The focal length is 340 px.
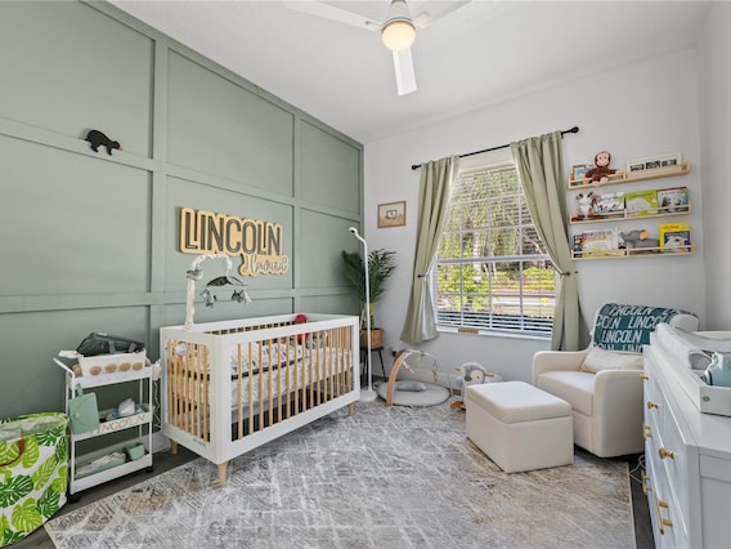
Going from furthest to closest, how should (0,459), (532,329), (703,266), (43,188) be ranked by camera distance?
(532,329)
(703,266)
(43,188)
(0,459)

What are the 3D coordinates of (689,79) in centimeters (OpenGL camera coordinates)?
(239, 144, -250)

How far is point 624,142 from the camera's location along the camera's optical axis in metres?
2.74

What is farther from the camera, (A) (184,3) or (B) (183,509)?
(A) (184,3)

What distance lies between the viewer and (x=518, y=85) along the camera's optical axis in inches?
119

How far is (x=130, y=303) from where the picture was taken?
2206 mm

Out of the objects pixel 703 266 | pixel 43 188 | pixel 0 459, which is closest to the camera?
pixel 0 459

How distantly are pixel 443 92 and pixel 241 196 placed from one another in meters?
2.03

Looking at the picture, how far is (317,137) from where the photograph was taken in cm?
369

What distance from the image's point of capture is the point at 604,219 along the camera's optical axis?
2784 millimetres

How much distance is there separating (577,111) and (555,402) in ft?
8.07

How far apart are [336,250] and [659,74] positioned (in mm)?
3169

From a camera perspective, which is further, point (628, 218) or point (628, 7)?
point (628, 218)

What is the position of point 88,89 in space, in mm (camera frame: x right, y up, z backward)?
(-1643, 1097, -2061)

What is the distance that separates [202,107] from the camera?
8.64ft

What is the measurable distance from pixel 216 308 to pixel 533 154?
9.96 feet

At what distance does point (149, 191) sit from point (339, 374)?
1875 mm

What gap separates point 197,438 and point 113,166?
5.66ft

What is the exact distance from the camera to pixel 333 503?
1717 mm

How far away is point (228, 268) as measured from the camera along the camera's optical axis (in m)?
2.79

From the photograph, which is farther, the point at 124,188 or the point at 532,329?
the point at 532,329

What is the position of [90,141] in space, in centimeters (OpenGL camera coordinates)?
(-161, 78, -204)

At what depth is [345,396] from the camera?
274 cm
